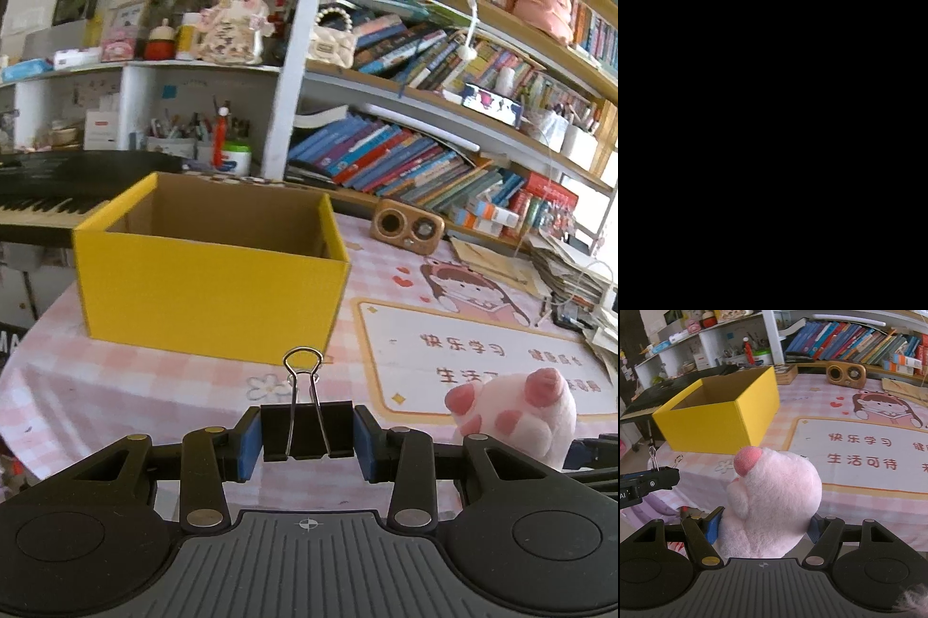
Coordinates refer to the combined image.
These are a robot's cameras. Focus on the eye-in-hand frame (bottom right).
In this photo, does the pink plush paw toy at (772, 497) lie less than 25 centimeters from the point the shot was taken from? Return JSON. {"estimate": true}
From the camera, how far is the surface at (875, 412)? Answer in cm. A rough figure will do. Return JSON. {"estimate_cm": 40}
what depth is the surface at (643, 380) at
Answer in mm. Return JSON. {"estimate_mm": 1073}
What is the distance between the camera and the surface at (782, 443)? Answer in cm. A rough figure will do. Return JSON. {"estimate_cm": 36}
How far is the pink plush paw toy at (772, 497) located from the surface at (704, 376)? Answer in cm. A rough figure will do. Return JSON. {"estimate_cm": 87}
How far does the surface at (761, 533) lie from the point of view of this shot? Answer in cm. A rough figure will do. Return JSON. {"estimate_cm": 10}
